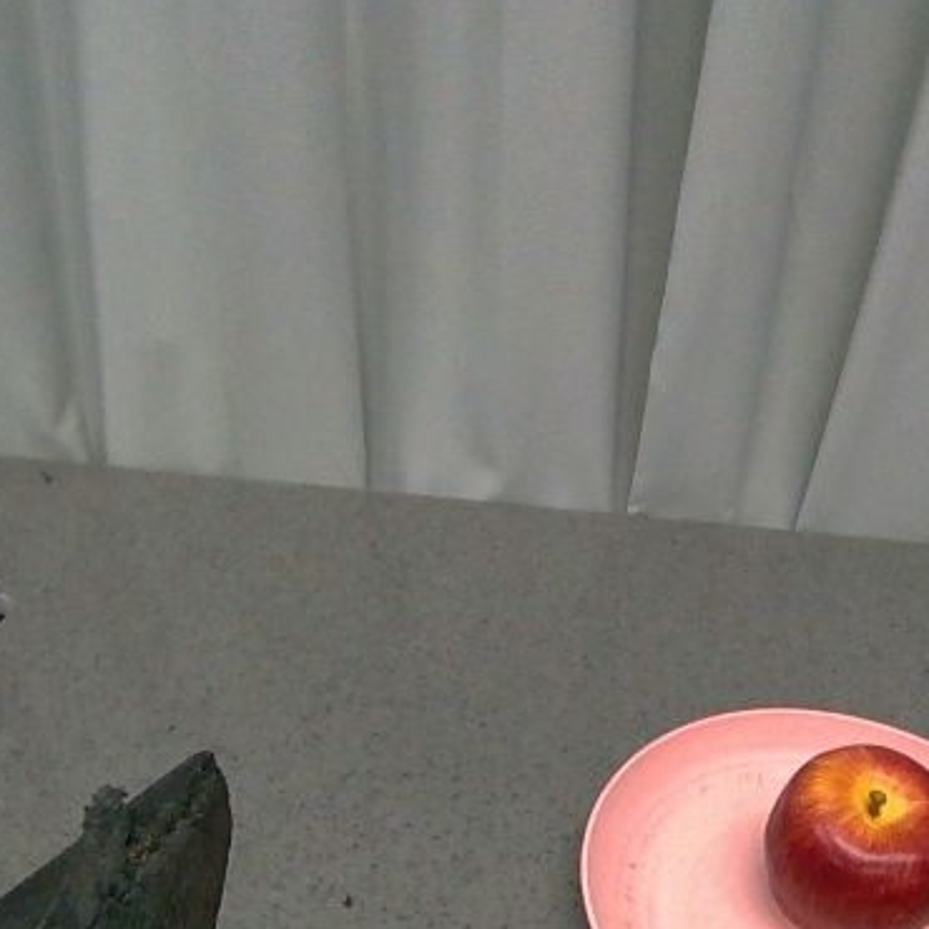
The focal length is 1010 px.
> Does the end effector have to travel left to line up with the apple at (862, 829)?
no
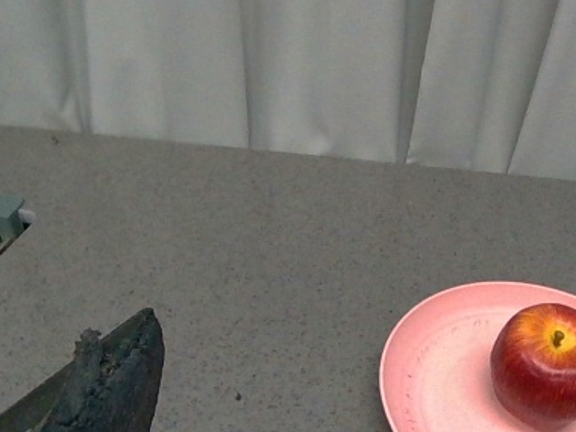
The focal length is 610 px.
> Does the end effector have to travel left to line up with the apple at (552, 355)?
no
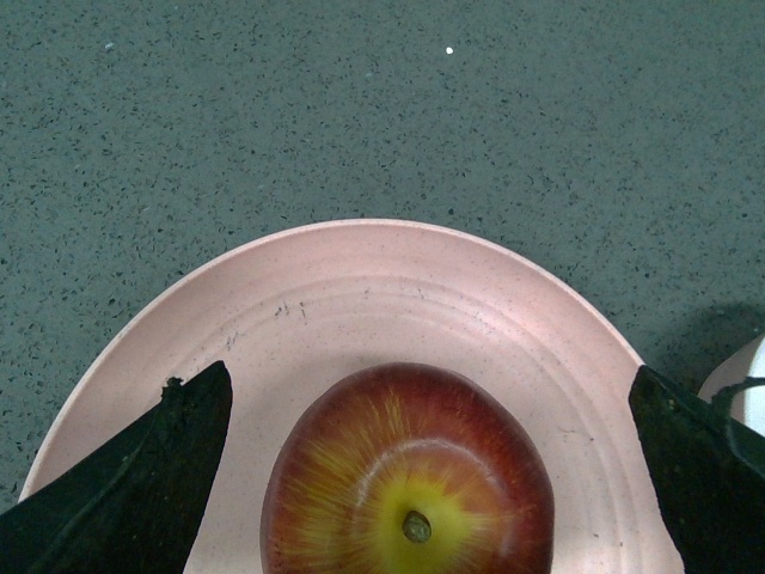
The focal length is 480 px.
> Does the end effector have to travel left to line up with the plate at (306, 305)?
yes
